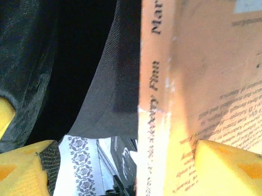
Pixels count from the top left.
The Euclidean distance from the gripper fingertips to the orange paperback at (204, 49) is 5.5 cm.
